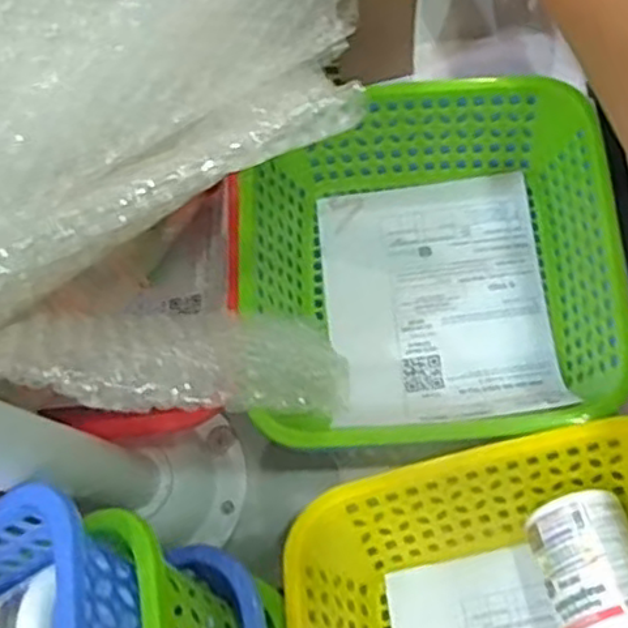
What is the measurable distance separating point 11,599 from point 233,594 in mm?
98

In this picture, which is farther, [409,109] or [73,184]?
[409,109]

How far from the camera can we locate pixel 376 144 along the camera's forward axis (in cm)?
53.9

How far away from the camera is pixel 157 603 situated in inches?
13.18

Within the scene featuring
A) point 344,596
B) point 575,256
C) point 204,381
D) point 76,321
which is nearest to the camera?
point 204,381

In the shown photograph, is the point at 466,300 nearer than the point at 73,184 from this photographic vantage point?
No

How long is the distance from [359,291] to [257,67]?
23.0cm

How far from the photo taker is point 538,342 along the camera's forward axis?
0.52 m

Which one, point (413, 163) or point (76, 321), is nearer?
point (76, 321)

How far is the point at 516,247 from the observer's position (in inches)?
21.19

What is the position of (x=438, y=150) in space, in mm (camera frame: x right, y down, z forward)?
(89, -115, 544)

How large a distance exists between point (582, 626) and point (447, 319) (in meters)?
0.21

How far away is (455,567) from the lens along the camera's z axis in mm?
470

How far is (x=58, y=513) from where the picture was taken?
33.7cm

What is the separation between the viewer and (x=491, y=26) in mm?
616

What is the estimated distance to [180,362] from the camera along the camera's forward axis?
1.150ft

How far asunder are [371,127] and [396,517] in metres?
0.25

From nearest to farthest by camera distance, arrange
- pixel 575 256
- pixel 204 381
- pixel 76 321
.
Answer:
pixel 204 381
pixel 76 321
pixel 575 256

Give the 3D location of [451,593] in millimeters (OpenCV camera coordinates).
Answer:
(83, 163, 464)

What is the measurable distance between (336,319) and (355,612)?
18.5cm

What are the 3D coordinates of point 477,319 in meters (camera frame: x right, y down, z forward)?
(0.113, 0.003, 0.530)

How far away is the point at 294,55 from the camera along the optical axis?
346 mm

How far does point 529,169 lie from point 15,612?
405 mm
